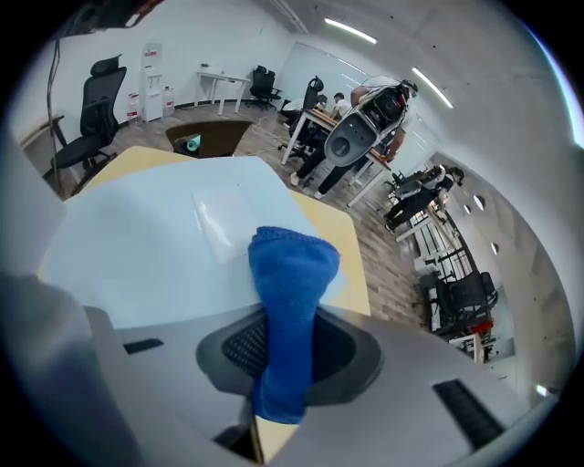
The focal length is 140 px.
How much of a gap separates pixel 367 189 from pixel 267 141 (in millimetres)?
1741

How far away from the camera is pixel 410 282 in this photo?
5.545ft

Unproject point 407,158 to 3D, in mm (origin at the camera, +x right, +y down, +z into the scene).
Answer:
(3915, -2655, 3610)

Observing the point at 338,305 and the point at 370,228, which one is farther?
the point at 370,228

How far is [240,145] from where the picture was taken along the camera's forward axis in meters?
1.665

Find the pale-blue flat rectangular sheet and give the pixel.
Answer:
[147, 238]

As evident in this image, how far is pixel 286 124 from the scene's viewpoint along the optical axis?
9.476 feet

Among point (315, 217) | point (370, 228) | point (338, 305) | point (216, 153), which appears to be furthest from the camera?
point (370, 228)

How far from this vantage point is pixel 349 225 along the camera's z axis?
0.332 metres

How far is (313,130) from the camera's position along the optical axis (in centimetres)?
147.8

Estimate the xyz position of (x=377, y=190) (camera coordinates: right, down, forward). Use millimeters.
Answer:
(2149, -1157, 3168)

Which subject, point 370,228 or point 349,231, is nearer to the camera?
point 349,231

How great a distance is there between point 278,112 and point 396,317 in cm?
550.3

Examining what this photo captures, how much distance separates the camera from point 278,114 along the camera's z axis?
332.2cm

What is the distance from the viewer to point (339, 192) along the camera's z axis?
2.055m

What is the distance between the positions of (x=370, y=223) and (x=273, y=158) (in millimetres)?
1765

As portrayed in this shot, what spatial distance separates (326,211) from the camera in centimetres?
32.4

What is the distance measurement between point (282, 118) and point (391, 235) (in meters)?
4.080
